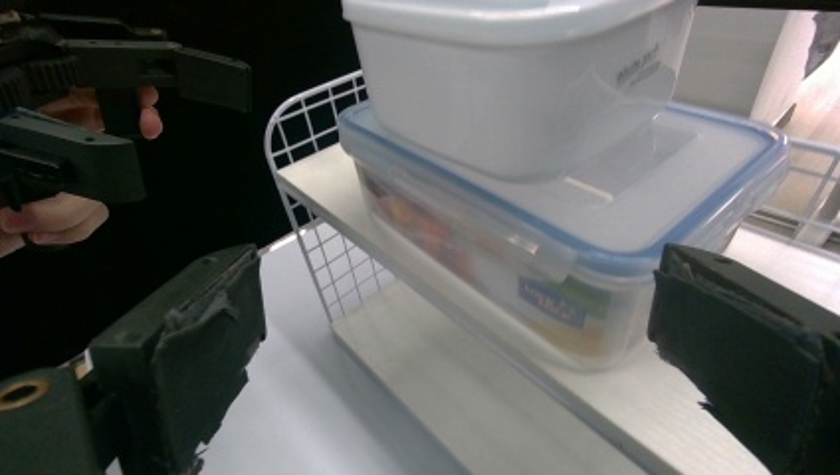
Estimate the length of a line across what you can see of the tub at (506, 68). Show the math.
True span ≈ 12.8 cm
Edge pixels: (369, 91), (672, 91)
Span in the image = 672 − 369 = 303 px
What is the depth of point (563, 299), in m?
0.165
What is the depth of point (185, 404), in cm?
6.6
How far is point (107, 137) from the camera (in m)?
0.140
